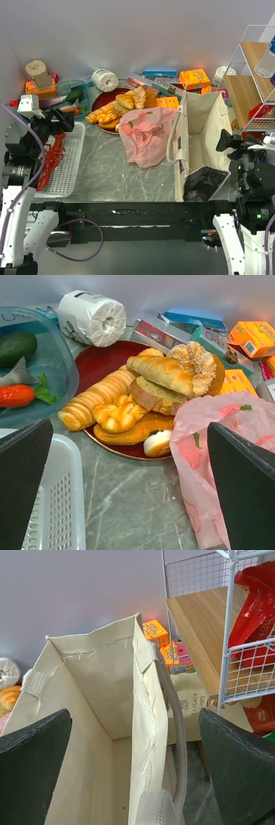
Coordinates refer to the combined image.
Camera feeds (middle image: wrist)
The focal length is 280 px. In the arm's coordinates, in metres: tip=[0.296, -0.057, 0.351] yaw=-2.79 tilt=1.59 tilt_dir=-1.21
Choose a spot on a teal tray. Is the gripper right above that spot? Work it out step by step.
Teal tray: pixel (54, 349)
Spot straight below the gripper: (65, 538)
Gap right in the picture: about -0.079 m
Gap up in the picture: about 0.334 m
Picture right, in the arm's axes = (cos(yaw), sin(yaw)) = (cos(-2.79), sin(-2.79)) = (-0.939, -0.344)
Picture up, in the arm's axes = (-sin(yaw), cos(yaw)) = (0.344, -0.939)
Move = gap right * picture right + gap up * picture up = -0.079 * (-0.939, -0.344) + 0.334 * (0.344, -0.939) = (0.189, -0.286) m
Goal = tip + move = (0.296, -0.057) + (0.189, -0.286) = (0.485, -0.343) m
Length of the move = sqrt(0.189^2 + (-0.286)^2) = 0.343 m
Lined up (within 0.02 m)? 0.343 >= 0.02, so no
